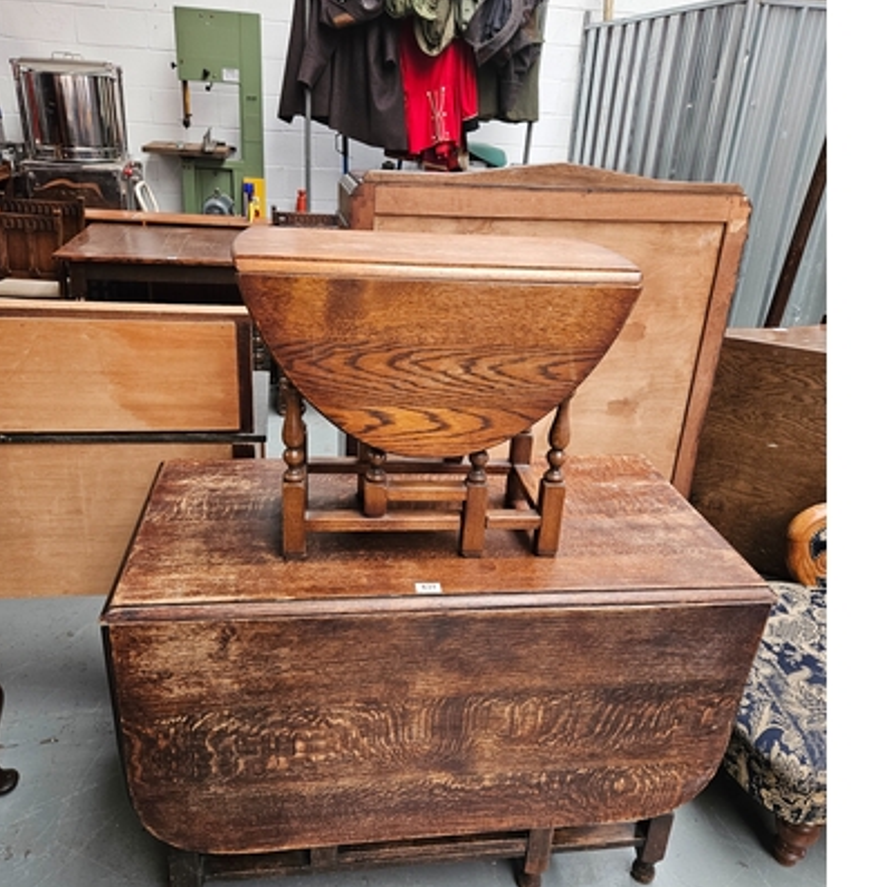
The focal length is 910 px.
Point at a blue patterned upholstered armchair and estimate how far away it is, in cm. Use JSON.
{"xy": [787, 700], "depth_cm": 161.7}
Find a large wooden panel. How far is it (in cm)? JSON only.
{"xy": [631, 229], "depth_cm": 189.4}
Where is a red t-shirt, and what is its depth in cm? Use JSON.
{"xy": [436, 94], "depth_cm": 314.5}
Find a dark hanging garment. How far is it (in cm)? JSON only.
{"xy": [347, 41], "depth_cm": 307.3}
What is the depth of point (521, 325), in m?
1.230
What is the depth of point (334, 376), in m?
1.233
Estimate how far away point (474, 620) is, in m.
1.293
